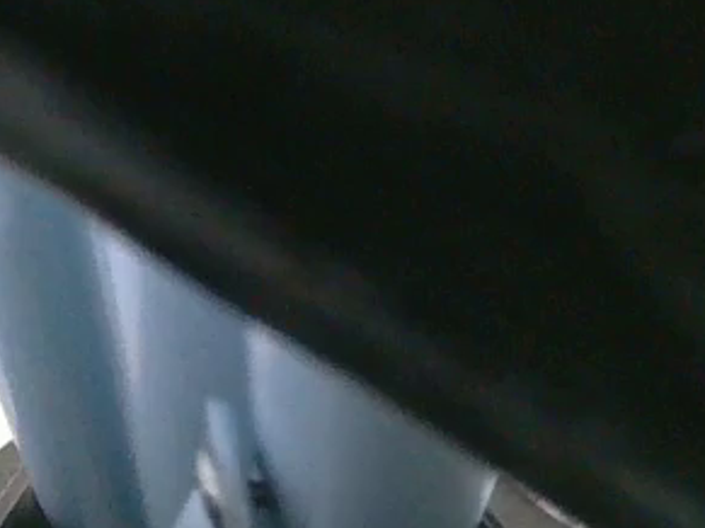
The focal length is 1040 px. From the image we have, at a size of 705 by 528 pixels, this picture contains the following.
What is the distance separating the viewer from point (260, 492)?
0.076 meters

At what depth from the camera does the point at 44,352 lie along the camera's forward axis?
0.246ft

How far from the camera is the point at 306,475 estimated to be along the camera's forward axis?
0.241 ft

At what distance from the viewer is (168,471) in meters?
0.079

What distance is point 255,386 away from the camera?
0.227 ft

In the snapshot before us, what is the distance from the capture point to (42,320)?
0.073 m

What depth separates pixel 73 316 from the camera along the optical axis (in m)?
0.072

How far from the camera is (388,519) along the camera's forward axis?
76 millimetres
